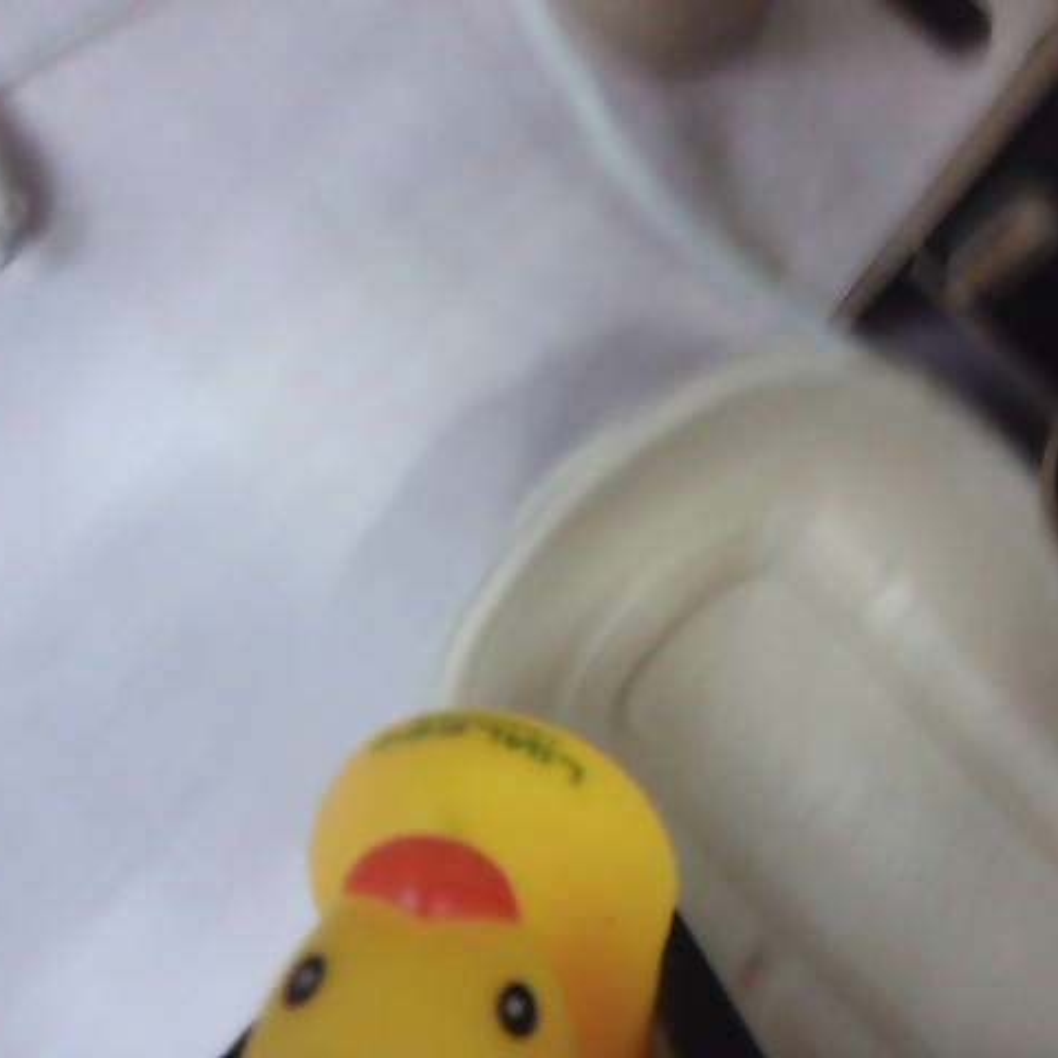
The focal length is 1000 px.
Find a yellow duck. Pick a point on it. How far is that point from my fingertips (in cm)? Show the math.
Where the fingertips would meet: at (522, 916), depth ≈ 9.6 cm
Yellow duck: at (494, 876), depth ≈ 7.4 cm
Forward = object depth − fingertip depth = 7.4 − 9.6 = -2.2 cm
Right of the fingertips ≈ 0.0 cm
Down from the fingertips ≈ -1.1 cm
Distance = √(forward² + right² + down²) = √((-2.2)² + 0.0² + (-1.1)²) = 2.5 cm
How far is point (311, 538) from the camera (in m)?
0.214
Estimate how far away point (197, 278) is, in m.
0.218
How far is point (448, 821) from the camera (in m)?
0.079
